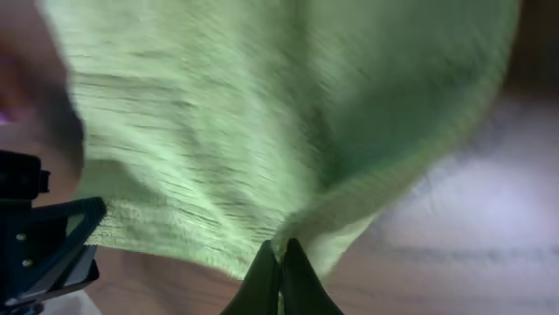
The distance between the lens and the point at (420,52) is 0.090 metres.
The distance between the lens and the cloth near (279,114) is 0.128 metres.
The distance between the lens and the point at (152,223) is 0.221 metres.
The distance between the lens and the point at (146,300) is 0.424 metres.
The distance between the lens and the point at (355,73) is 0.104 metres.
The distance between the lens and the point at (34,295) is 0.207 metres.
